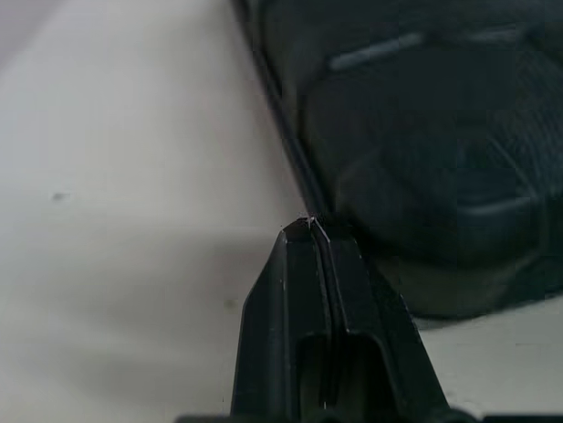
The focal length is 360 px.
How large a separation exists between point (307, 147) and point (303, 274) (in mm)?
49

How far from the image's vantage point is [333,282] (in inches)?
2.59

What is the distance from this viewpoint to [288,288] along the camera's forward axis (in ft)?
0.212

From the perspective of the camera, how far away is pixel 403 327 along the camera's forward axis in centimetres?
6.2

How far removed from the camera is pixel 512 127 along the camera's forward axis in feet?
0.258

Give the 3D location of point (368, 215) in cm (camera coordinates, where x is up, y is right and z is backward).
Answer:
(-0.1, 1.9, -7.9)

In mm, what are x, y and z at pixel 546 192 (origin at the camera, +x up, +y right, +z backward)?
(4, 51, -69)

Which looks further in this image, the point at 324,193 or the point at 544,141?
the point at 324,193

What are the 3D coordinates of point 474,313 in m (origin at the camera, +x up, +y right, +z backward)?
(-0.025, 0.048, -0.089)

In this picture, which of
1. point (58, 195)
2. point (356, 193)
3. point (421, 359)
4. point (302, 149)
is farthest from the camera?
point (58, 195)

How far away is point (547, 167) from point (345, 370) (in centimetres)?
5.7

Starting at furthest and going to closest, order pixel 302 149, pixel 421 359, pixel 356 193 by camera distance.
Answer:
pixel 302 149
pixel 356 193
pixel 421 359

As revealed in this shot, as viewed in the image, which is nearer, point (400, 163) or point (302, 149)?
point (400, 163)

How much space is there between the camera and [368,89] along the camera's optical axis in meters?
0.095

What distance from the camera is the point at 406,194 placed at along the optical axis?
73 mm

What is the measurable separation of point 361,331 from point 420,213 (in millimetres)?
27

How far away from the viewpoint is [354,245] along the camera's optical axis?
0.072m

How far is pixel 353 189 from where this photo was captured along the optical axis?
0.271 ft

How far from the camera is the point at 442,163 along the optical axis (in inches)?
2.94

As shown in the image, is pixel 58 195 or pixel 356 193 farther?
pixel 58 195

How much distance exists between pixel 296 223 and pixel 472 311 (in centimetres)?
4.9
